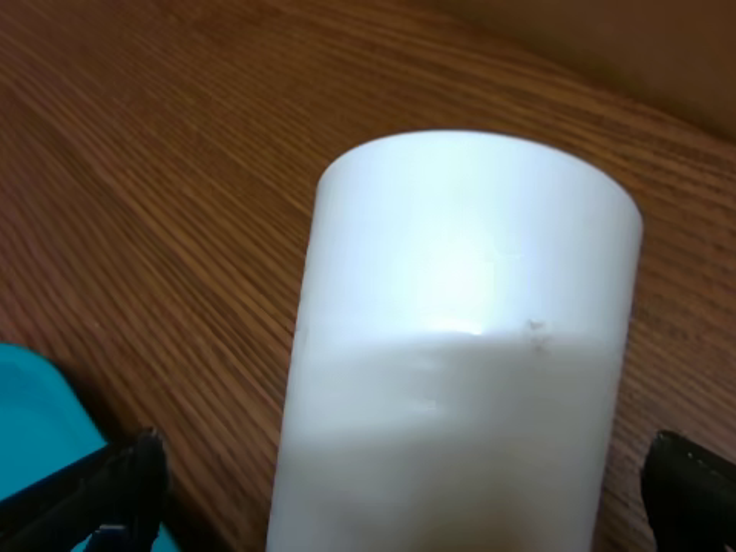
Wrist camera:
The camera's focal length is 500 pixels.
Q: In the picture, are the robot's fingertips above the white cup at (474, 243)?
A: No.
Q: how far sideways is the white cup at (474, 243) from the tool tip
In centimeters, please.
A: Roughly 1.2 centimeters to the right for the white cup at (474, 243).
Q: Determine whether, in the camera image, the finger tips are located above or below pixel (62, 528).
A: The finger tips appear above pixel (62, 528) in the camera image.
